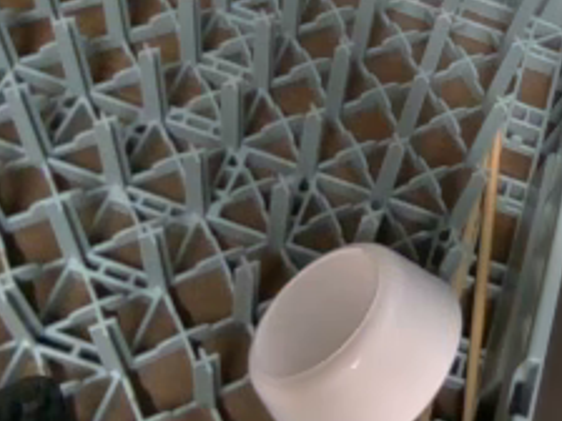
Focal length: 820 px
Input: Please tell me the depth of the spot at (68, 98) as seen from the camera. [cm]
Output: 58.5 cm, roughly.
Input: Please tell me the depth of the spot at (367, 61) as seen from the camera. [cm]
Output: 61.6 cm, roughly.
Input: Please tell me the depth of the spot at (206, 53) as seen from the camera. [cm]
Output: 60.8 cm, roughly.
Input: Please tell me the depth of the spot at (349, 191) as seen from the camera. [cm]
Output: 55.8 cm, roughly.
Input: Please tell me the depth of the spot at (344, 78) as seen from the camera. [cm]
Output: 58.5 cm, roughly.
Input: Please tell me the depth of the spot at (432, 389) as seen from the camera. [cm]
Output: 41.0 cm, roughly.
